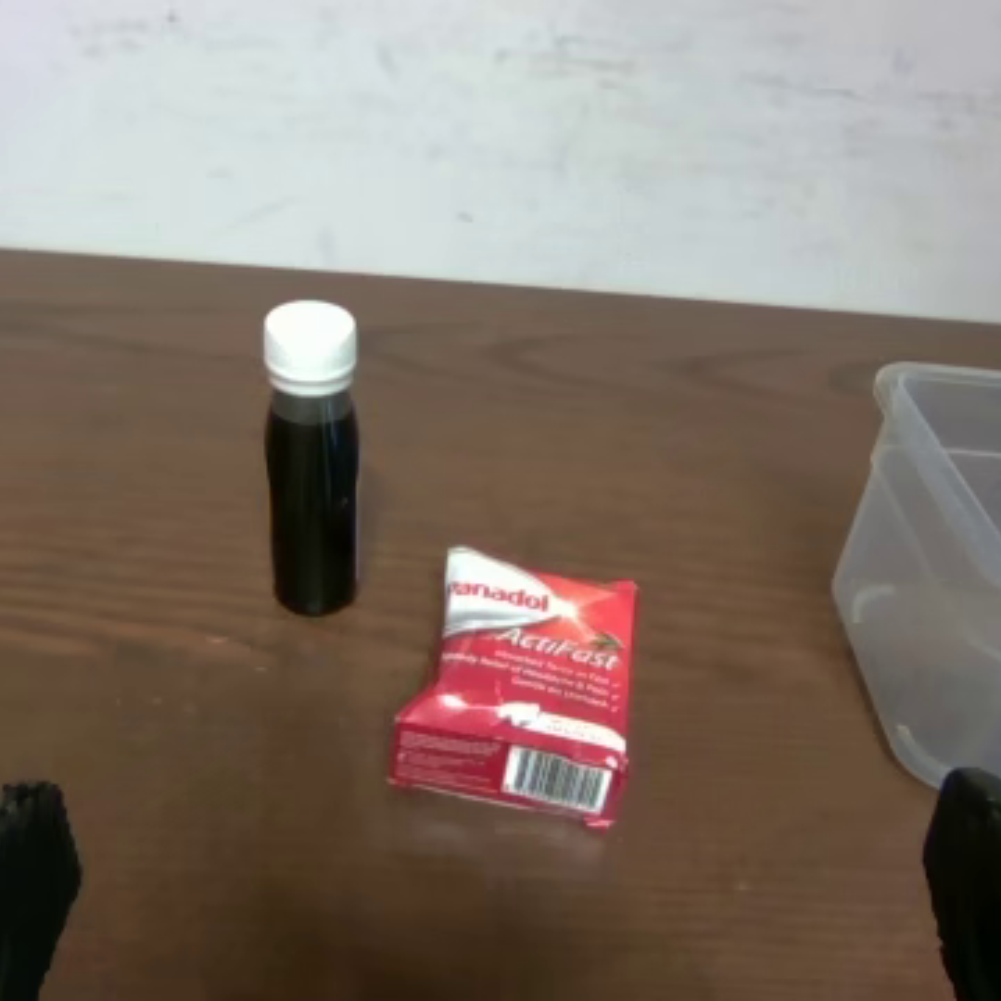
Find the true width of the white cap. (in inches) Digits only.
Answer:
1.1
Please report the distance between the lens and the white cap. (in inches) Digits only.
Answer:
11.4
